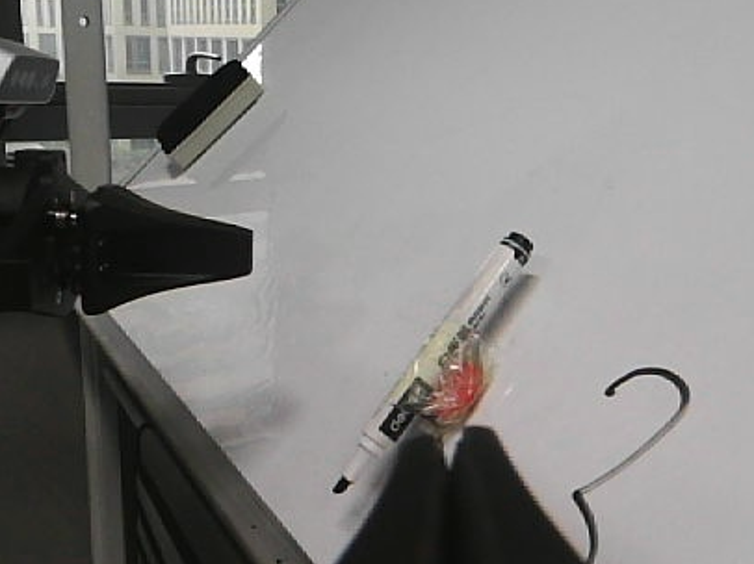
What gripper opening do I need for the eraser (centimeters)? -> 4.7 cm.
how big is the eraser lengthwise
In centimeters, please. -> 11.1 cm.
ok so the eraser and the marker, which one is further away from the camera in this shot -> The eraser.
